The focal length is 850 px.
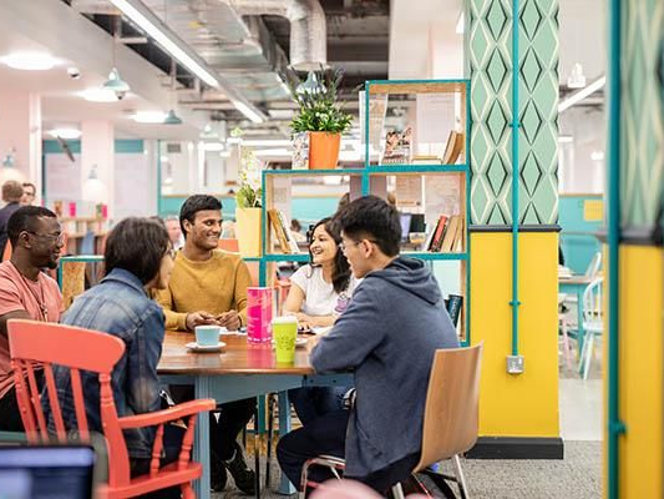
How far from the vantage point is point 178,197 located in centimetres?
1505

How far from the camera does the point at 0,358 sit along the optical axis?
301 centimetres

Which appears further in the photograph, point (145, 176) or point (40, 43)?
point (145, 176)

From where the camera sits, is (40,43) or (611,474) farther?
(40,43)

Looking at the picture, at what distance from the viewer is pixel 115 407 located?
2.33m

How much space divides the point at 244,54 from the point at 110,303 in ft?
27.9

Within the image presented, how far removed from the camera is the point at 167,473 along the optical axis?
2.50 metres

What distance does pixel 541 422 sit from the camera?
4.49 meters

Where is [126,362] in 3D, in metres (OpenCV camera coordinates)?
(-0.58, 0.32, 2.40)

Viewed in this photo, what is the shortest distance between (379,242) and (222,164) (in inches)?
720

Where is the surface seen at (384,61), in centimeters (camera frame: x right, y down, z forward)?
(88, -317, 1434)

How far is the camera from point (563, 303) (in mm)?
8146

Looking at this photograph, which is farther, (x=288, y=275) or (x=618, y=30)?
(x=288, y=275)

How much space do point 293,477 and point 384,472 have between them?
19.6 inches

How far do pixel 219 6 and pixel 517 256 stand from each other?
4988mm

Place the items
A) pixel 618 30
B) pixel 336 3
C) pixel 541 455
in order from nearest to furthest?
1. pixel 618 30
2. pixel 541 455
3. pixel 336 3

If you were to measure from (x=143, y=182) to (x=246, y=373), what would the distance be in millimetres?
14855

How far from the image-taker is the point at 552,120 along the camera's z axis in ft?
14.5

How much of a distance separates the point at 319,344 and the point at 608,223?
100 centimetres

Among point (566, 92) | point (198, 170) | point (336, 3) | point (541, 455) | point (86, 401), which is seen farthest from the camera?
point (198, 170)

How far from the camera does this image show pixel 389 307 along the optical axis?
252 centimetres

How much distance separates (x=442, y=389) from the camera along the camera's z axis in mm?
2475

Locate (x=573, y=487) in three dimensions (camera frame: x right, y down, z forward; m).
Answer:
(1.12, 1.10, 3.96)
